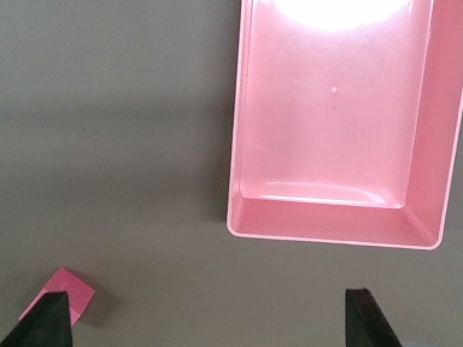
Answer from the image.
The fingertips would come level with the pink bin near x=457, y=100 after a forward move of 34.5 centimetres.
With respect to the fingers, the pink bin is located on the right.
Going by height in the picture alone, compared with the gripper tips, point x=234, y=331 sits lower.
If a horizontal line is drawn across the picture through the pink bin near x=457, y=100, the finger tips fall below it.
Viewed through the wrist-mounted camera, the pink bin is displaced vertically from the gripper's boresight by 4.9 centimetres up.
